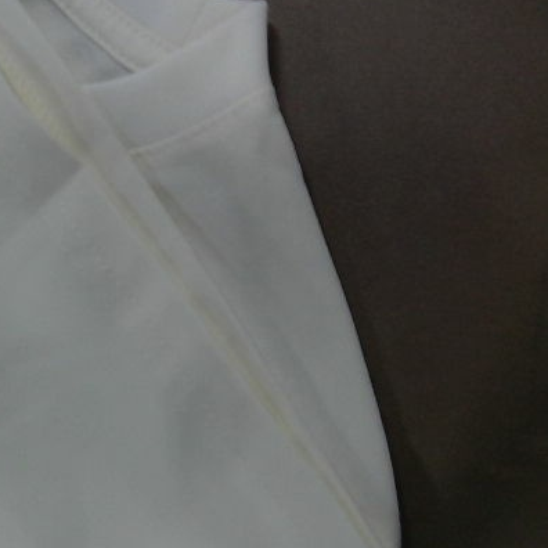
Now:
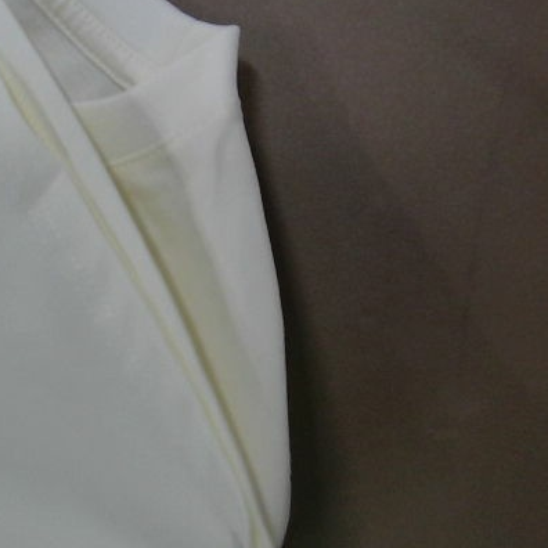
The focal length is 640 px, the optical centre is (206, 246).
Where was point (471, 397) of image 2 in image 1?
[545, 428]
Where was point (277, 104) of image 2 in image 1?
[311, 84]
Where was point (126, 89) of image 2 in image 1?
[134, 71]
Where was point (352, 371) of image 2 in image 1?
[402, 396]
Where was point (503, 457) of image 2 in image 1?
out of view
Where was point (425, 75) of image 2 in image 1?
[489, 47]
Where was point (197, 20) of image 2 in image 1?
out of view
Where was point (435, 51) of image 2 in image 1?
[501, 19]
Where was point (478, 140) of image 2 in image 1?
out of view
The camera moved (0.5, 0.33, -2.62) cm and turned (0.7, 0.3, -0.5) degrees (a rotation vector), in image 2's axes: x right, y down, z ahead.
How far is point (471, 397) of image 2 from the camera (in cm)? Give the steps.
Match in image 1: (545, 428)
Lens distortion: small
Without the rotation = (545, 428) rotated by (-0.7, -0.3, 0.5) degrees = (540, 439)
Disparity in x = 540 - 471 = 69 px
Pixels from centre = 540 - 206 = 334 px
Depth = (focal length * move right - pixels from centre * move ahead) / disparity = (640 * 0.5 - 334 * (-2.62)) / 69 = (320 - (-875.08)) / 69 = 1195.08 / 69 = 17.3 cm
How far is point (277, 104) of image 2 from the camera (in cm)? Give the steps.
Match in image 1: (311, 84)
Lens distortion: small
Without the rotation = (311, 84) rotated by (-0.7, -0.3, 0.5) degrees = (309, 93)
Disparity in x = 309 - 277 = 32 px
Pixels from centre = 309 - 206 = 103 px
Depth = (focal length * move right - pixels from centre * move ahead) / disparity = (640 * 0.5 - 103 * (-2.62)) / 32 = (320 - (-269.86)) / 32 = 589.86 / 32 = 18.4 cm
